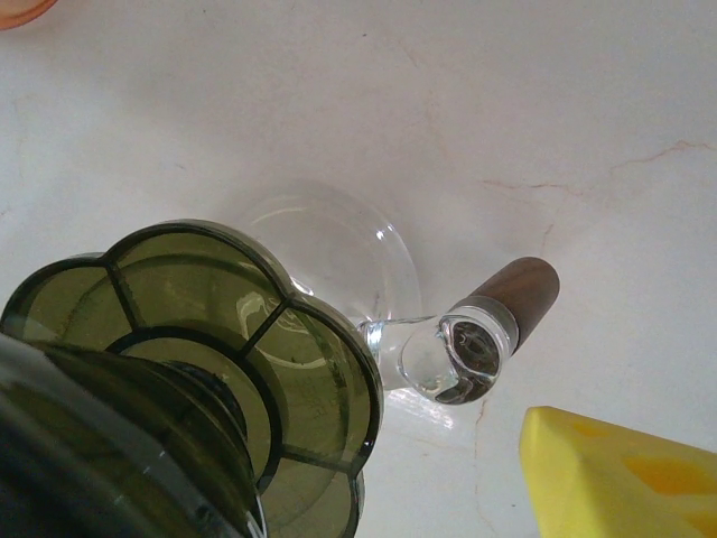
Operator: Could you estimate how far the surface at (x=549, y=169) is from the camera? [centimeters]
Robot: 19.1 centimeters
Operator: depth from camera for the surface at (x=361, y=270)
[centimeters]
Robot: 20.8 centimeters
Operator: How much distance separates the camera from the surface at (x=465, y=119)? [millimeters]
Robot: 191 millimeters
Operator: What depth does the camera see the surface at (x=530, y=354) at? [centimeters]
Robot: 20.7 centimeters
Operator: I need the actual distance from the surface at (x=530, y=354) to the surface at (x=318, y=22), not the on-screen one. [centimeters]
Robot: 17.8 centimeters
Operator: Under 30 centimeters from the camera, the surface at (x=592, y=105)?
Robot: yes
